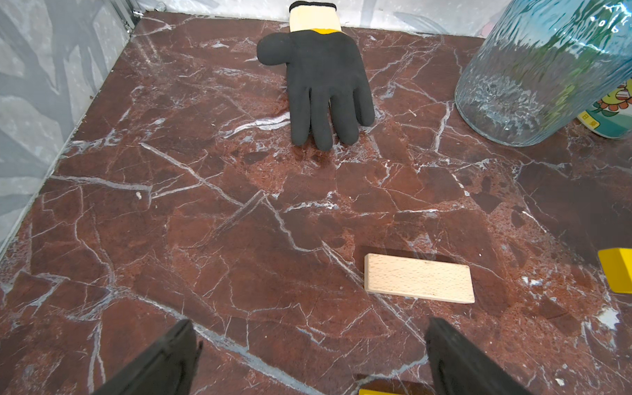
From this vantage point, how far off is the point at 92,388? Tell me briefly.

16.9cm.

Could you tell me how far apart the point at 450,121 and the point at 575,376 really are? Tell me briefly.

The distance is about 25.1cm.

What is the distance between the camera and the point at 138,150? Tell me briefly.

Approximately 25.4cm.

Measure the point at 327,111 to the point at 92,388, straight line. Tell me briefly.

30.5cm

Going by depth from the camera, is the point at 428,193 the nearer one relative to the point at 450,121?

yep

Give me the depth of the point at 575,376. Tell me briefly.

Depth: 19.2cm.

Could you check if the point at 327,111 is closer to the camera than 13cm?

nope

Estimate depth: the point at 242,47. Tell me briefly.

Estimated at 33.3cm.

